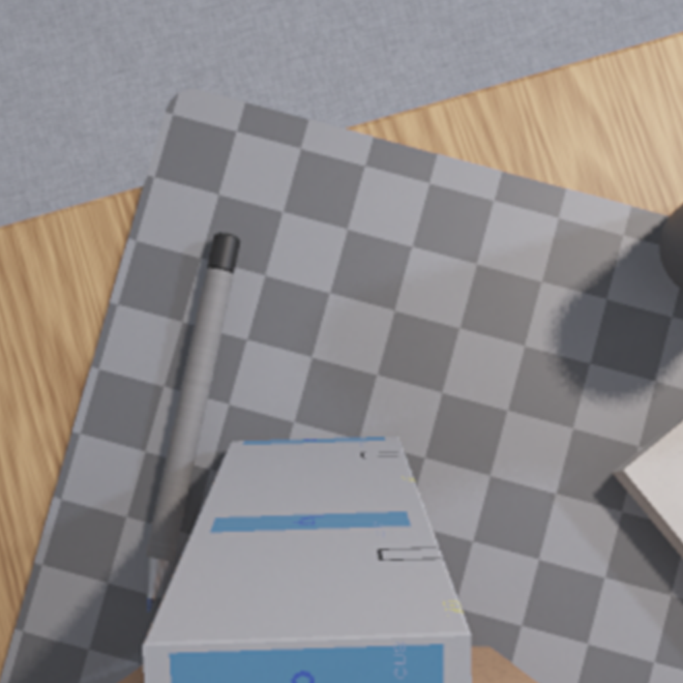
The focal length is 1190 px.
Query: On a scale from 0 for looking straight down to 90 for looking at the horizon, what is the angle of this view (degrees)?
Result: ~9°
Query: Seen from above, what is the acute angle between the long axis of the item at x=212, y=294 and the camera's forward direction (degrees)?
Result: ~9°
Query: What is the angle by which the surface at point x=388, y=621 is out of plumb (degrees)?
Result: ~14°
